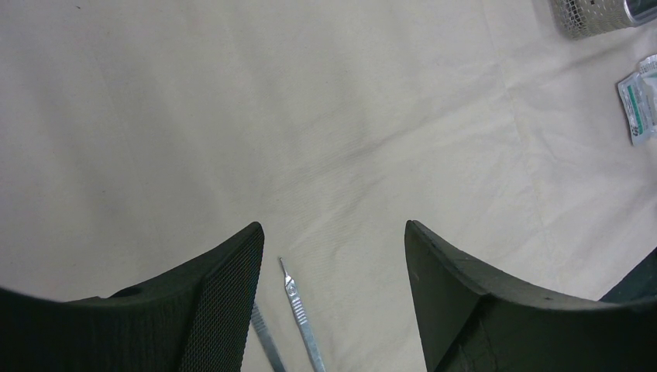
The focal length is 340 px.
- axial distance tip to the cloth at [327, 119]: 6 inches
